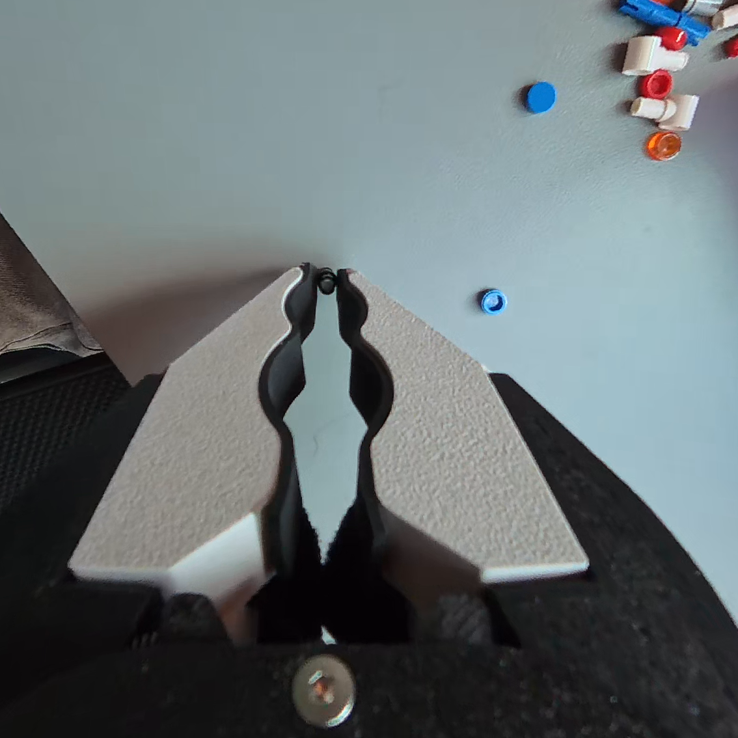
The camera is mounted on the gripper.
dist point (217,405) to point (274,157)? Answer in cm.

8.7 cm.

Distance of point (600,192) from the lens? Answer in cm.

15.7 cm.

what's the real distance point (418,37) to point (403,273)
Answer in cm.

6.5 cm.

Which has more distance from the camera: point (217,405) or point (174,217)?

Point (174,217).

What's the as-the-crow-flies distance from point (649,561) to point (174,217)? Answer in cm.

13.7 cm.

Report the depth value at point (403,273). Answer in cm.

15.9 cm.

